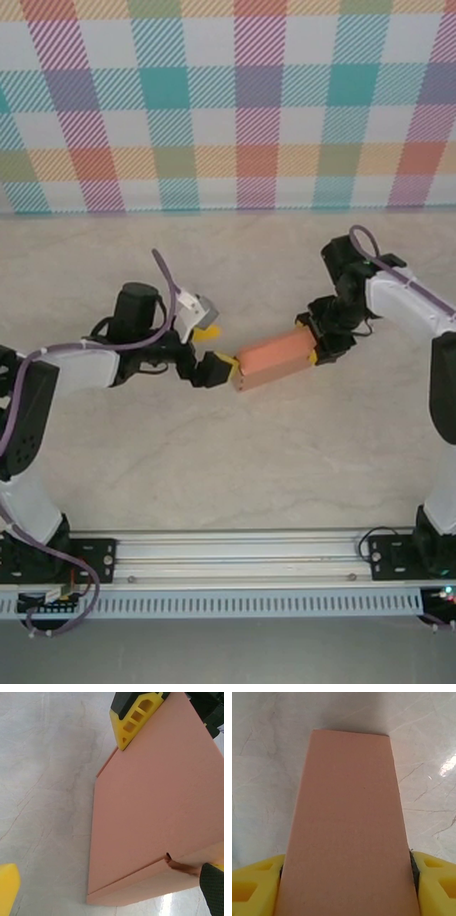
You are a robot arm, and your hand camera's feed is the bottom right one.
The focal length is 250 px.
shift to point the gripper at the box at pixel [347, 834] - Right 0.0 centimetres, then up 1.7 centimetres
